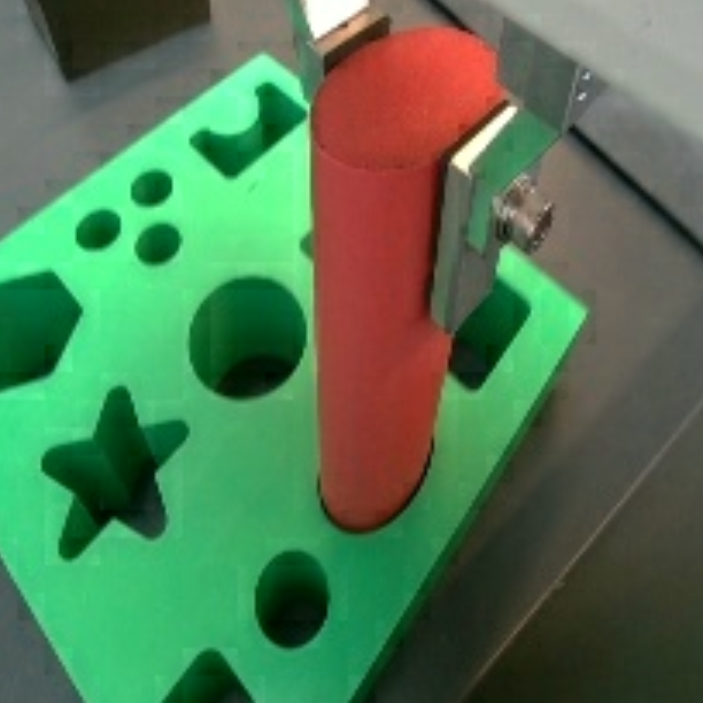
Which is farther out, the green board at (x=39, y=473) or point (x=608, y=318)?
point (x=608, y=318)
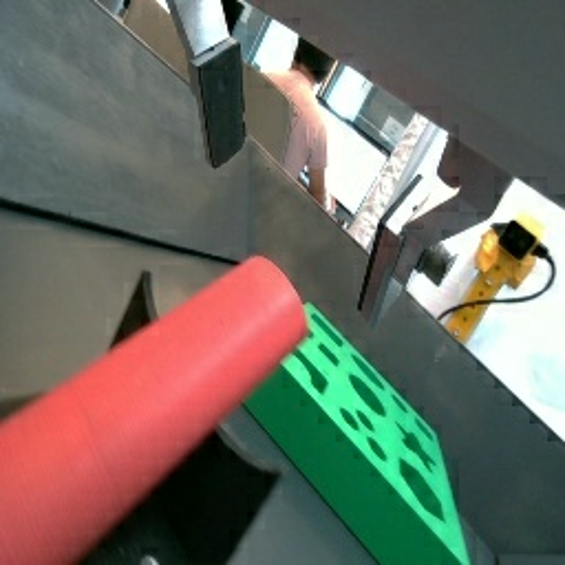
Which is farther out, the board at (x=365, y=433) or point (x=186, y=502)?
board at (x=365, y=433)
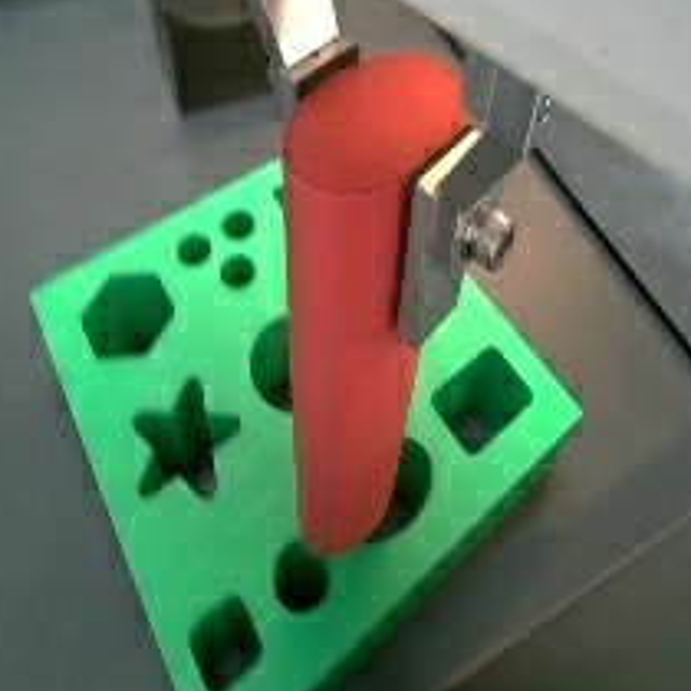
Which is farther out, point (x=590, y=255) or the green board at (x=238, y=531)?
point (x=590, y=255)
